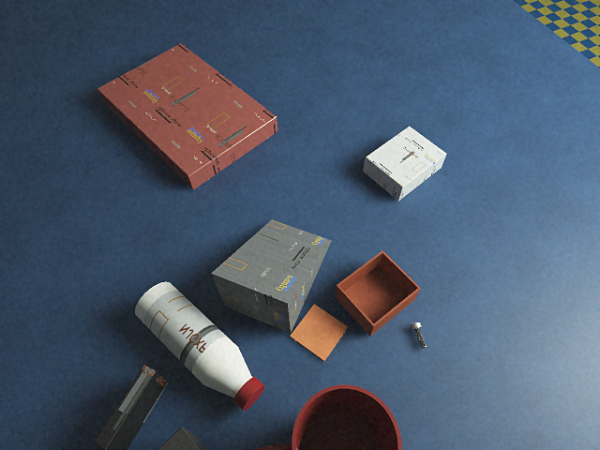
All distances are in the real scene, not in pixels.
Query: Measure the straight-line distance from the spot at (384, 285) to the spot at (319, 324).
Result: 0.090 metres
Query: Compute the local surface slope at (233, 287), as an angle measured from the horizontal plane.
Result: 89°
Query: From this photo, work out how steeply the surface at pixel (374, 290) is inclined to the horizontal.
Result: 0°
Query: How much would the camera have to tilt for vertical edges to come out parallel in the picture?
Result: 58°
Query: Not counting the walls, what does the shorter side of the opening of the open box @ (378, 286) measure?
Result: 0.055 metres
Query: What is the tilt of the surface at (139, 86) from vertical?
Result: 90°
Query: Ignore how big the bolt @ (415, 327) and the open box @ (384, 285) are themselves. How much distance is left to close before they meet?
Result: 0.019 metres
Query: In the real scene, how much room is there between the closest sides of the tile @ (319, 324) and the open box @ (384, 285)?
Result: 0.013 metres
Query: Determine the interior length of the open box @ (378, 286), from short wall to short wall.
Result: 0.064 metres
